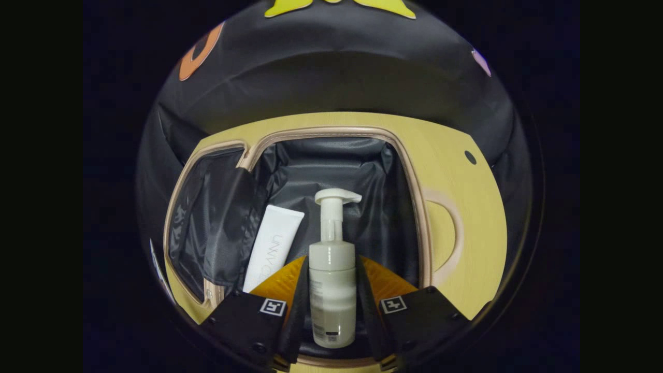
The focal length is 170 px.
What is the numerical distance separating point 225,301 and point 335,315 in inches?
3.23

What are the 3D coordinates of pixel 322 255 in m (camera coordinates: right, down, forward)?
(-0.004, 0.044, 0.120)

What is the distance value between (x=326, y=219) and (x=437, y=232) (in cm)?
21.2

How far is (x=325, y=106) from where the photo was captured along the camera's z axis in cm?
43.3

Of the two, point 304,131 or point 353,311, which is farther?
point 304,131

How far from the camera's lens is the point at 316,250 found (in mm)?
124

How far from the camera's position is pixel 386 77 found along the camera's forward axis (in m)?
0.332

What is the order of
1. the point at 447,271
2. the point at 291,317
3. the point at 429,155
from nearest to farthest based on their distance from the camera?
the point at 291,317 < the point at 447,271 < the point at 429,155

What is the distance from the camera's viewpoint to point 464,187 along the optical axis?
0.282 m

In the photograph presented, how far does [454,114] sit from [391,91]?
0.258m

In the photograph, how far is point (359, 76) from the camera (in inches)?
13.47

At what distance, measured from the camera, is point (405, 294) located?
0.237 feet

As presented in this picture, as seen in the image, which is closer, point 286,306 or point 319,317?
point 286,306

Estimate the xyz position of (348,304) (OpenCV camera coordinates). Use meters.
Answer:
(0.015, 0.088, 0.107)

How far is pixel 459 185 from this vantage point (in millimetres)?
285

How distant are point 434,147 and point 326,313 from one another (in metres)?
0.432

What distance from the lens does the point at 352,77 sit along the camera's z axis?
1.139 ft

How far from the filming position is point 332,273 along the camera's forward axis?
113mm

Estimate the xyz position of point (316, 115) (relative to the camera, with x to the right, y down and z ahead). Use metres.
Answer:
(-0.032, -0.274, 0.415)

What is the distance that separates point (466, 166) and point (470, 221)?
0.176 m

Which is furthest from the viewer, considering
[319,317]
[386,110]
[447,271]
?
[386,110]

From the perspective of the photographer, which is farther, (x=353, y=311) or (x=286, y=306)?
(x=353, y=311)

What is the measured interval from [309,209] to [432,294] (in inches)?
8.73
